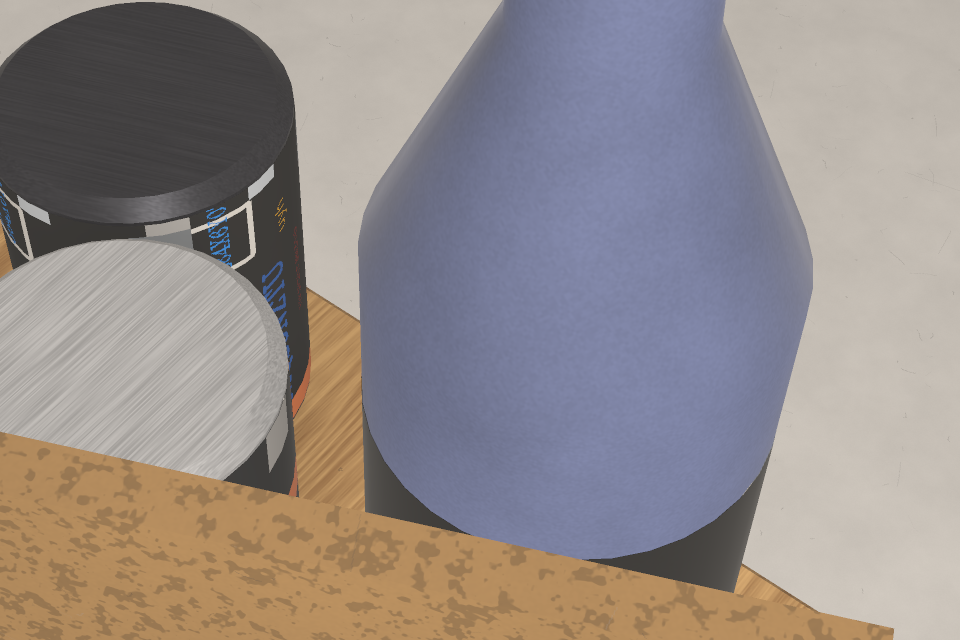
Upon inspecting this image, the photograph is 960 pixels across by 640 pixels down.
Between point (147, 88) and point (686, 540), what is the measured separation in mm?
190

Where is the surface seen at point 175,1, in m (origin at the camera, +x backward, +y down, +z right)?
(-1.529, -0.262, -0.250)

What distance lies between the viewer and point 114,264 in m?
0.405

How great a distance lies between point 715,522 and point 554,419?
50mm

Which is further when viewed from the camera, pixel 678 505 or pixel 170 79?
pixel 170 79

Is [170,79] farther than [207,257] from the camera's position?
Yes

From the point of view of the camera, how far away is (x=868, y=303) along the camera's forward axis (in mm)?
1348

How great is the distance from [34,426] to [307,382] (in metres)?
0.145

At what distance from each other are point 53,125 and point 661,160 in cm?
20.7

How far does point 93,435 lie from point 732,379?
0.146m

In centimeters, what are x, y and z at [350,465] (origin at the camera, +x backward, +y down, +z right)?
(-50.6, 4.0, -3.5)

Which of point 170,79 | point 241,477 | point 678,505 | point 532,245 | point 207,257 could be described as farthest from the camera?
point 170,79

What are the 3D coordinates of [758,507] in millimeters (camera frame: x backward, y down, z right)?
(-1233, 124, 185)

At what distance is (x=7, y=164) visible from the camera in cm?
42.5

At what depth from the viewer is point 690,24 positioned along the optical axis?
0.837 ft

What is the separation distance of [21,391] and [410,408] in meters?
0.115

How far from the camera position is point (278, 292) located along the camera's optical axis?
46.6cm

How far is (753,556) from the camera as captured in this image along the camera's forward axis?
120.9cm

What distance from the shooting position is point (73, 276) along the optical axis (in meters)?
0.402

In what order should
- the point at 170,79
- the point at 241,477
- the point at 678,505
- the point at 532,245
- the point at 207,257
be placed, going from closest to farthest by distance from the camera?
1. the point at 532,245
2. the point at 678,505
3. the point at 241,477
4. the point at 207,257
5. the point at 170,79

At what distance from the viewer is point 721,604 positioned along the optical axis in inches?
9.02

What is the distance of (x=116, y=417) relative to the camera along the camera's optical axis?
1.243ft

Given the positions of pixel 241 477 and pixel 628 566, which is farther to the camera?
pixel 241 477
